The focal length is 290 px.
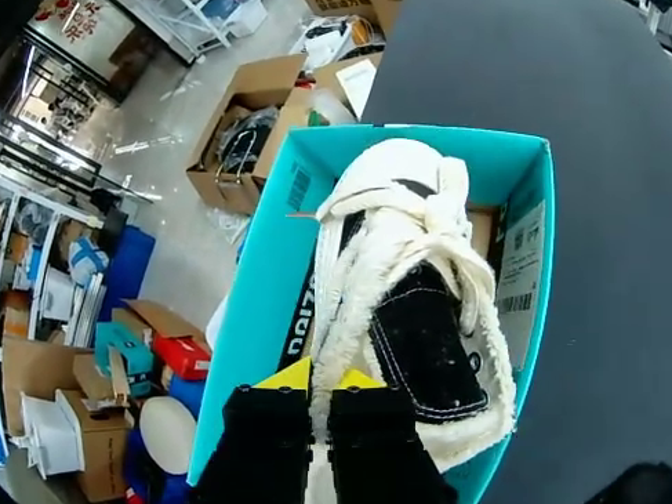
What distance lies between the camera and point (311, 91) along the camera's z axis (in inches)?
41.07

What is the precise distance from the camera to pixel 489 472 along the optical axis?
12.4 centimetres

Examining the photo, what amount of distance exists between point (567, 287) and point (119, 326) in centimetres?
162.9

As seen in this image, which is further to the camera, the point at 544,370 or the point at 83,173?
the point at 83,173

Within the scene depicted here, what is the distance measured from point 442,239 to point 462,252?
0.037 ft

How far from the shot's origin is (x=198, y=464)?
0.187 metres

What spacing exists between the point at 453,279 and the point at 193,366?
1.219 metres

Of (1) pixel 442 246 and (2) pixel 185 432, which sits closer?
(1) pixel 442 246

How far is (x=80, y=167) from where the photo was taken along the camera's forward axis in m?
1.347

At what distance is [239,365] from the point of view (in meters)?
0.229

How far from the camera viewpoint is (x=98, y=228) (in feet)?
5.364

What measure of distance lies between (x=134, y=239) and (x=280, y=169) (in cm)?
184.4

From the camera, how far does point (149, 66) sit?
122.15 inches

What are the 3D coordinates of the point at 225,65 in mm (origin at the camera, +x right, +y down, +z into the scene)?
(-973, -1690, 2107)

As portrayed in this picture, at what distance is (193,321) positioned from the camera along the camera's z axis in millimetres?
1408

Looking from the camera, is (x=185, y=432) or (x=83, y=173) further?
(x=83, y=173)

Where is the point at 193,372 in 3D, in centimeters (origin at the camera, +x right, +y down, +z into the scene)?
(-59.3, 50.8, 105.0)

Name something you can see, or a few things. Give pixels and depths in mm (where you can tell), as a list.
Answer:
- sneaker (409,287)
- shoebox (247,303): 230 mm
